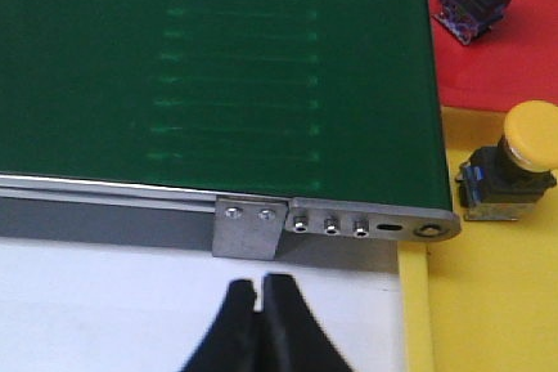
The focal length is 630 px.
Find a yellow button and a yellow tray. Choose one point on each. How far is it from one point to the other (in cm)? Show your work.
Yellow button: at (543, 135), depth ≈ 30.5 cm
Yellow tray: at (543, 361), depth ≈ 32.6 cm
Offset in the image plane ≈ 11.5 cm
Depth offset = 32.6 − 30.5 = 2.1 cm
Distance = √(offset in the image plane² + depth offset²) = √(11.5² + 2.1²) = 11.7 cm
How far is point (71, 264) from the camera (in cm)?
33.1
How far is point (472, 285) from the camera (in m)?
0.344
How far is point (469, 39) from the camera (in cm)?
42.4
